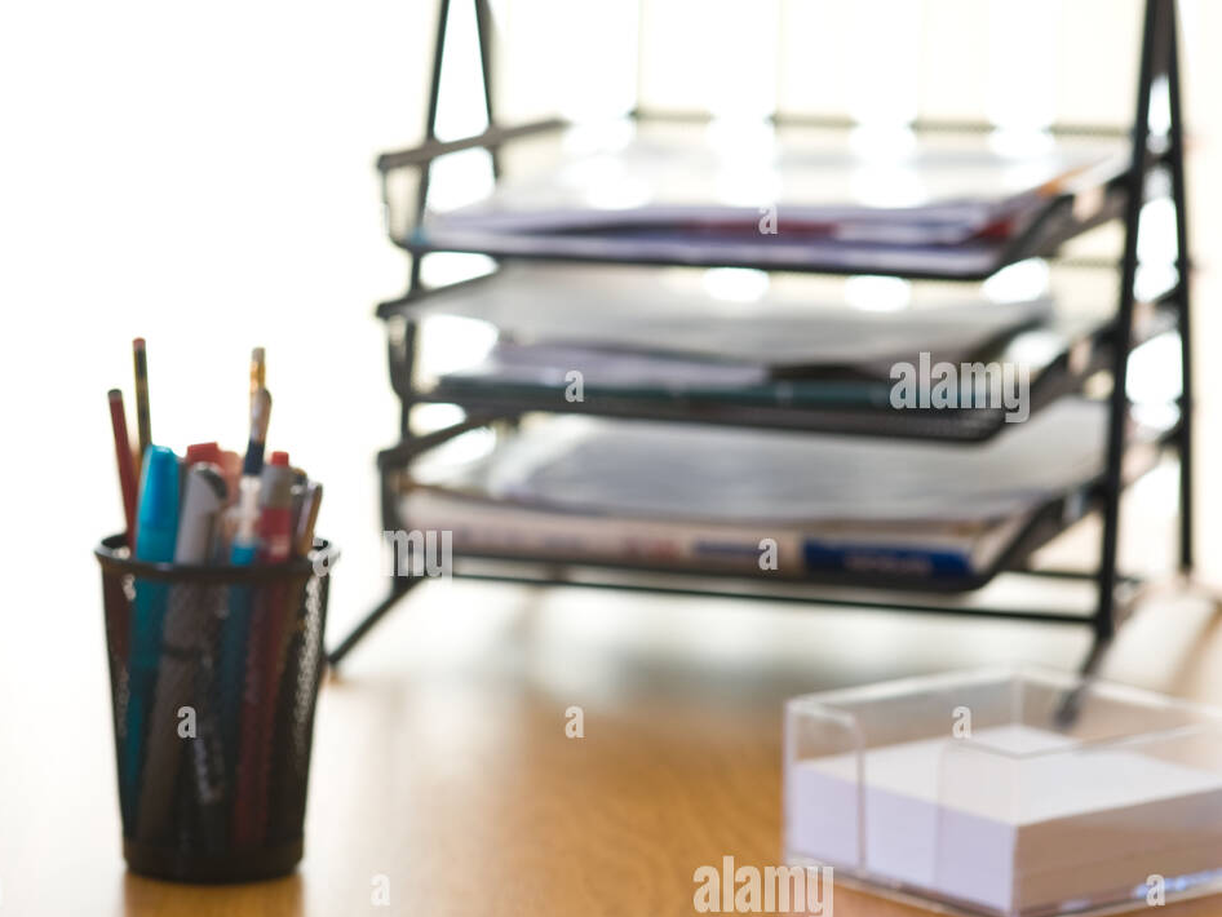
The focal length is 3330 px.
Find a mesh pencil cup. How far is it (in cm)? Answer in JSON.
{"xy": [215, 710], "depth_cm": 102.7}
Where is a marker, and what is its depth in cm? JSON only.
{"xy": [181, 658], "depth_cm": 102.7}
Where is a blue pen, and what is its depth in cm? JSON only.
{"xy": [147, 612], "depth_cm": 103.5}
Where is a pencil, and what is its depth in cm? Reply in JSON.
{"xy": [124, 464], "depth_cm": 106.9}
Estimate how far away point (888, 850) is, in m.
1.036
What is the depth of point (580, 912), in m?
1.024
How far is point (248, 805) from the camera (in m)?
1.042
